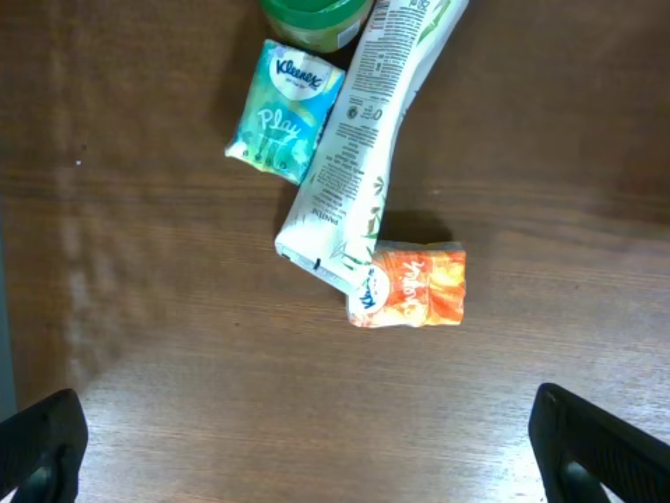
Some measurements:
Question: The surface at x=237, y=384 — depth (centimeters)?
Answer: 33.7

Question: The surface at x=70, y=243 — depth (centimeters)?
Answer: 31.9

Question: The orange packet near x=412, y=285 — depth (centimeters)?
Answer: 29.3

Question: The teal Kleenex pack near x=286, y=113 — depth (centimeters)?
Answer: 26.7

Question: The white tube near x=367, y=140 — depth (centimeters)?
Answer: 25.6

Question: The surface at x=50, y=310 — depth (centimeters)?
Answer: 32.9

